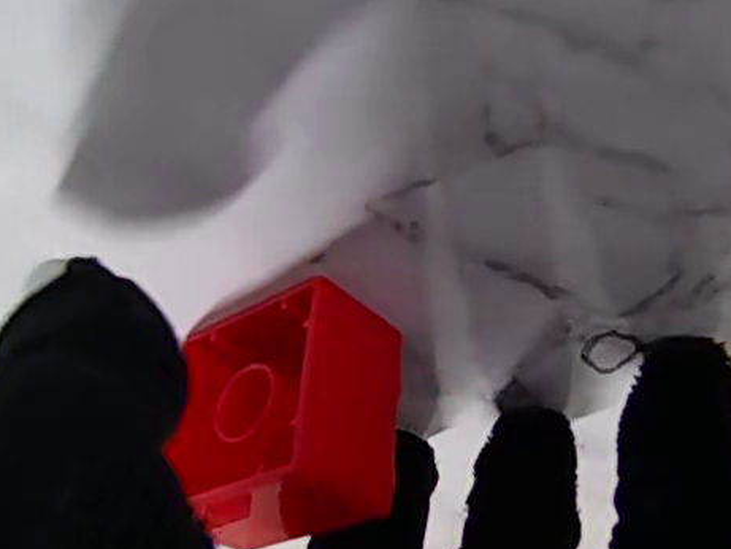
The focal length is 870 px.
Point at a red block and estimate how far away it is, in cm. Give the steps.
Position in the image: (279, 453)
Edges: (275, 541), (292, 289)
Span in the image = sqrt((292 - 275)^2 + (541 - 289)^2) = 253 px
Physical span ≈ 3.7 cm
Depth = focal length * physical span / span in the image = 870 * 3.7 / 253 = 12.7 cm
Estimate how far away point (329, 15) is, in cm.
9.0
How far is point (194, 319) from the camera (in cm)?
13.8
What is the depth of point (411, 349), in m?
0.145
